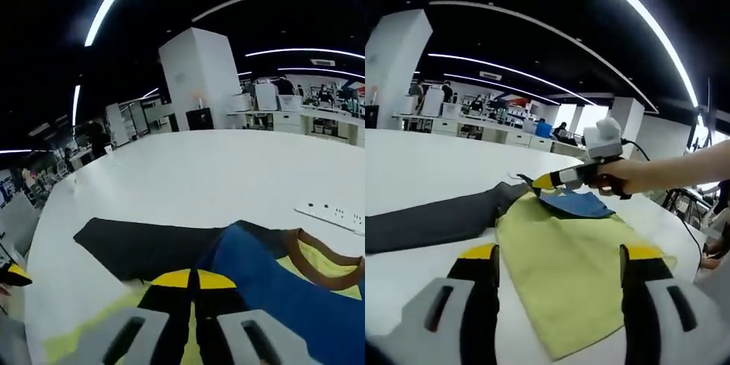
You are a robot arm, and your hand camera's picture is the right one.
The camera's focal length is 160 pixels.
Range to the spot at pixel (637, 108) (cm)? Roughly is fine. Roughly 376 cm
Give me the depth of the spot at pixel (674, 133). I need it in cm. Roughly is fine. Roughly 360 cm
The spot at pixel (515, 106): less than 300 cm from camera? No
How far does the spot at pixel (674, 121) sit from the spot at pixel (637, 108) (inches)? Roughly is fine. Roughly 58 in
